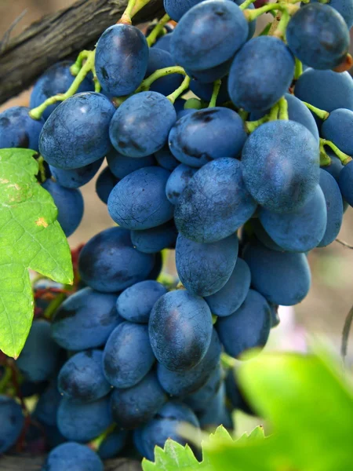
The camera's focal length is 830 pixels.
Taking depth into account, the single grape seen at 214,202 and the ripe blue grape seen at 281,165 are 2.2 cm apart.
The z-distance from the camera to the single grape seen at 214,202 is 23.2 cm.
The grape stem seen at 69,92 is at a depth of 28.0 cm.
The camera sees the ripe blue grape seen at 281,165 at a depth of 22.4 cm.
The distance from the camera to pixel 31,392 is 34.7 cm.
